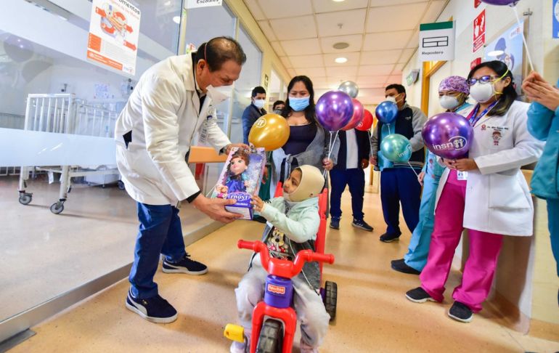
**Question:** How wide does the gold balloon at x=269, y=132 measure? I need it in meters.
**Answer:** 0.22 m

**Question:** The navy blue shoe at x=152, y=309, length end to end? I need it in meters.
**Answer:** 0.26 m

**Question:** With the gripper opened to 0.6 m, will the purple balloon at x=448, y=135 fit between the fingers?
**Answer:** Yep

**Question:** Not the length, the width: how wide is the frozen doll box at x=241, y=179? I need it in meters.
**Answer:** 0.19 m

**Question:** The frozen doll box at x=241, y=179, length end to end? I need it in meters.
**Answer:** 0.29 m

